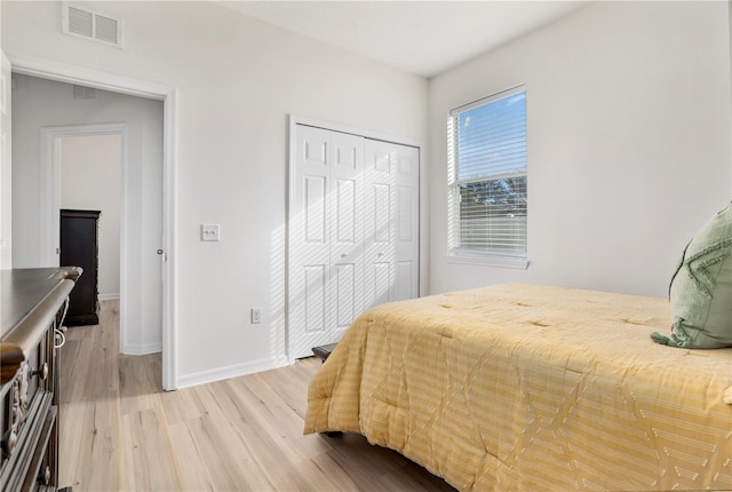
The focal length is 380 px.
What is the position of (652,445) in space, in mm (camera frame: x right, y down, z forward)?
(667, 465, 880)

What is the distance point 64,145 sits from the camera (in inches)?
218

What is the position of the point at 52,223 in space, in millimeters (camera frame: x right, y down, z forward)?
(-2830, -201, 3404)

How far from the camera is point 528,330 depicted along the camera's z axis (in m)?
1.34

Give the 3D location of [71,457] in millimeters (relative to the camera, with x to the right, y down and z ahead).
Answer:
(-1311, 939, 1681)

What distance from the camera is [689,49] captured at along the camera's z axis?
2.23m

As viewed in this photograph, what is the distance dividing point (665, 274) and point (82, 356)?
4330mm

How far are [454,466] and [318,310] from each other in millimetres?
2029

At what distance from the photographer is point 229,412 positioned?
214 cm

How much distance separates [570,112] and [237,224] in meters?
2.58

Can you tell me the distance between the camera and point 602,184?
2.62 metres

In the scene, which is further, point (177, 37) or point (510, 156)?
point (510, 156)

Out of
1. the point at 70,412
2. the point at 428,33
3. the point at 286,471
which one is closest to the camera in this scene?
the point at 286,471

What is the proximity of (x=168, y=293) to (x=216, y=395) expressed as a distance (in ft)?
2.41

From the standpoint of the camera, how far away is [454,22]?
9.45 ft

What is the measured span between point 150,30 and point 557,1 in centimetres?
275

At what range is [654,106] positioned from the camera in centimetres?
237

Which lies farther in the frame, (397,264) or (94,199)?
(94,199)

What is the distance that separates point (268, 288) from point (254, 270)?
180 mm

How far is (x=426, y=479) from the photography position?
5.05 feet

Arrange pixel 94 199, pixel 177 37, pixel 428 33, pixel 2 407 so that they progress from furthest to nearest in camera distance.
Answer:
pixel 94 199 → pixel 428 33 → pixel 177 37 → pixel 2 407

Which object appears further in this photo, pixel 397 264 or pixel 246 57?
pixel 397 264

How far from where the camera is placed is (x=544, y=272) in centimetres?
295
